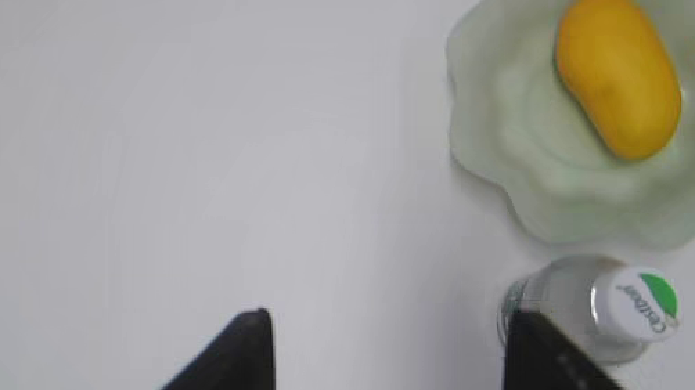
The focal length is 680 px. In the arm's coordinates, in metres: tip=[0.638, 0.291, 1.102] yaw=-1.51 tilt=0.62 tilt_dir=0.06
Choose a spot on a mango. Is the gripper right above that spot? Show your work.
Mango: at (616, 71)
Spot straight below the gripper: (378, 354)
Gap right in the image ~ 0.150 m
Gap up in the image ~ 0.174 m
Image right, in the arm's axes = (cos(yaw), sin(yaw)) = (cos(-1.51), sin(-1.51)) = (0.061, -0.998)
Image up, in the arm's axes = (-sin(yaw), cos(yaw)) = (0.998, 0.061)
Move = gap right * image right + gap up * image up = 0.150 * (0.061, -0.998) + 0.174 * (0.998, 0.061) = (0.183, -0.139) m
Goal = tip + move = (0.638, 0.291) + (0.183, -0.139) = (0.821, 0.152) m
Length of the move = sqrt(0.183**2 + (-0.139)**2) = 0.230 m
Lined up (within 0.02 m)? 0.230 >= 0.02, so no
